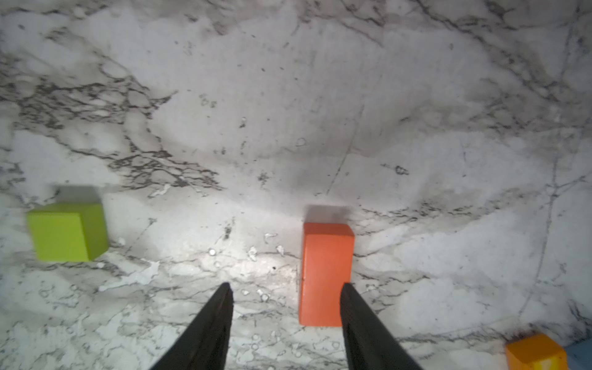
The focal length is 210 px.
**In the approach direction, what's the distance between the fingertips and the red-orange bar, in inches? Roughly is fine.**
1

**Which way is the red-orange bar, left or right of the gripper jaws?**
right

**Compute the x-y correction (gripper frame, no approach) needed to point the gripper at the lime cube. (Unit: inches) Roughly is fine. Use signs: + is left and up.**
[5, 0]

